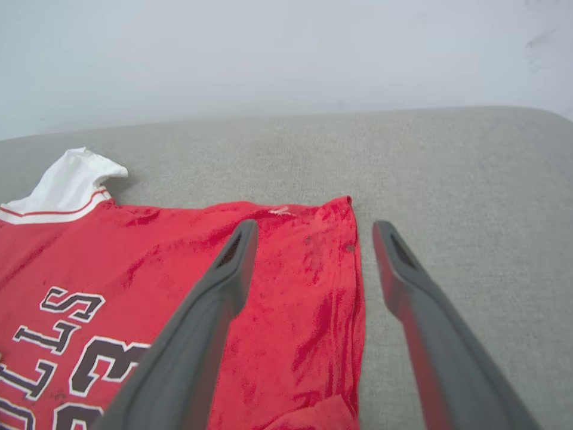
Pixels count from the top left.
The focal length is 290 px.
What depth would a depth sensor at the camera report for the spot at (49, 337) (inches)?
10.1 in
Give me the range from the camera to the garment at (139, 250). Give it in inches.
11.6 in
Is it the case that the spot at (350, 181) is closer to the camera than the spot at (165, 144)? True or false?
true
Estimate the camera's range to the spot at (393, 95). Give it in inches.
22.4 in
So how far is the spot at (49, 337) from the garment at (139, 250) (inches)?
3.9 in
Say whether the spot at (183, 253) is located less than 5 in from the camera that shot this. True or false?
false
